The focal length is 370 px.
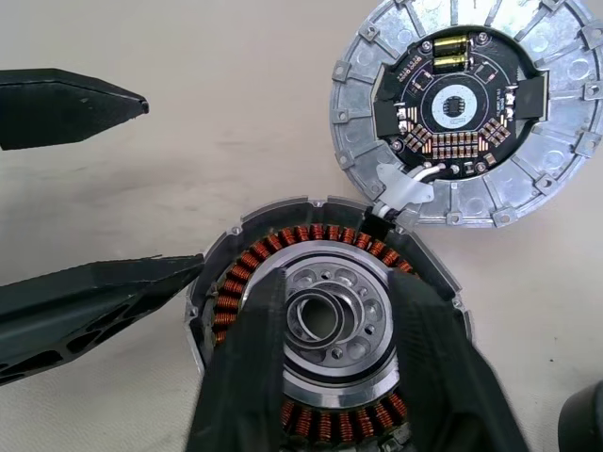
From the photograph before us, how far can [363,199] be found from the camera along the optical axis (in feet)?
0.60

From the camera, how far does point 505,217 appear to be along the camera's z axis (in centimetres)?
12.7

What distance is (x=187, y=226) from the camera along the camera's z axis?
0.538 ft

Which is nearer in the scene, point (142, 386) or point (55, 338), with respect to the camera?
point (55, 338)

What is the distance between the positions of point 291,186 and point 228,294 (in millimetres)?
77

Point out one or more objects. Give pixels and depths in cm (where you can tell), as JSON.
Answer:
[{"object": "small loose metal ring", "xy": [317, 315]}, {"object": "lid", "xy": [468, 112], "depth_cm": 13.2}]

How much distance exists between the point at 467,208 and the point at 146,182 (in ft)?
0.47

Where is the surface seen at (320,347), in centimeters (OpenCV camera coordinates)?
(0.8, 3.9, 11.2)

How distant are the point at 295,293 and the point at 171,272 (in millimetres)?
41

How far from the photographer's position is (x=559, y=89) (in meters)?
0.12

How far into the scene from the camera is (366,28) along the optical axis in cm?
13.5

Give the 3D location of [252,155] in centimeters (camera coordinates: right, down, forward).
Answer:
(-2.3, -3.5, 19.5)

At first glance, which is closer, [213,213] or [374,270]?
[374,270]

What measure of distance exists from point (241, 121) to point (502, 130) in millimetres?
136

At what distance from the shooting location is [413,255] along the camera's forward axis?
138 millimetres

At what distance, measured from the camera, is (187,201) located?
173 millimetres

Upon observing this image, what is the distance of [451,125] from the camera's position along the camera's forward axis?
0.440 feet
